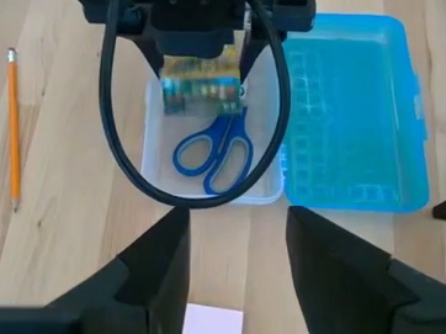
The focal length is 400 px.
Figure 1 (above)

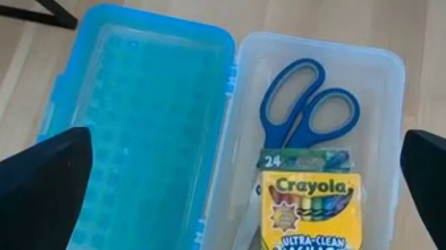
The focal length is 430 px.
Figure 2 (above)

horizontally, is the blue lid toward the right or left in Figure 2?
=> left
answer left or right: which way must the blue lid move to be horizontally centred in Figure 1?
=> left
